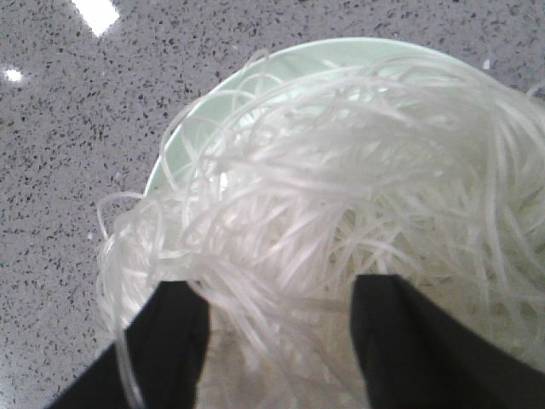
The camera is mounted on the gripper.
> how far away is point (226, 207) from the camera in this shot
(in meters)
0.148
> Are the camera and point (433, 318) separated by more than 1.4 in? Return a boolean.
true
